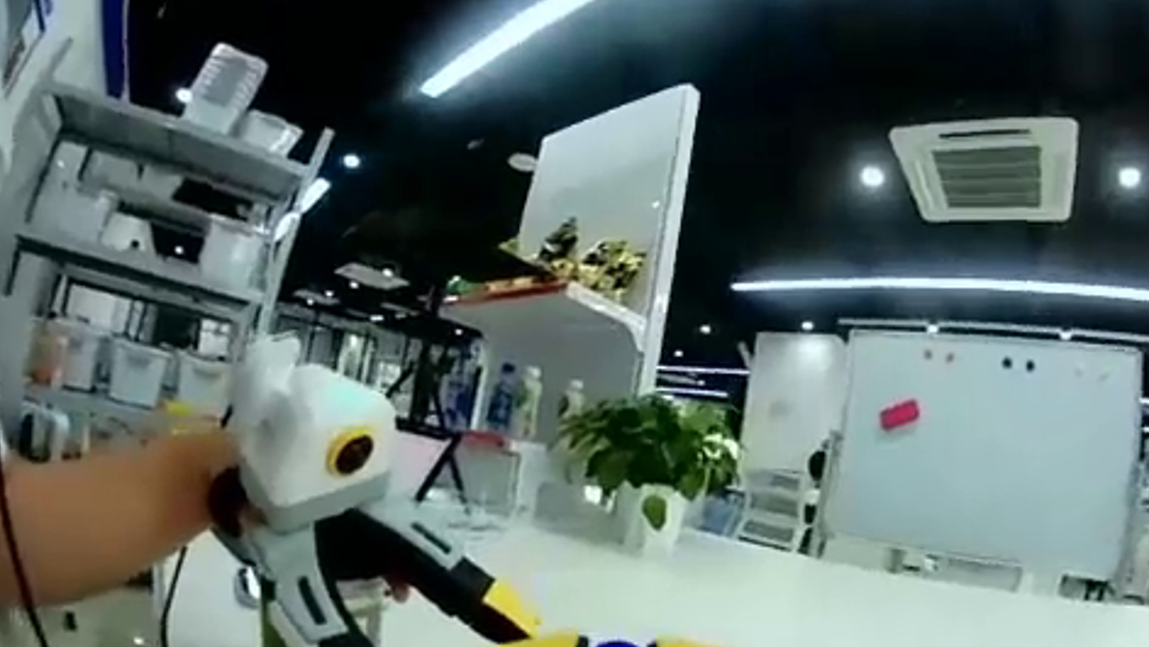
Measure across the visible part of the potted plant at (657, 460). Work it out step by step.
Actual size ≈ 29.3 cm
Opposite edges: (603, 492), (725, 420)
Size in the image = √((725 − 603)² + (492 − 420)²) = 142 px
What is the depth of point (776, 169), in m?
3.114
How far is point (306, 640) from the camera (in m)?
0.171
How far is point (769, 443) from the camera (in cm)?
527.6
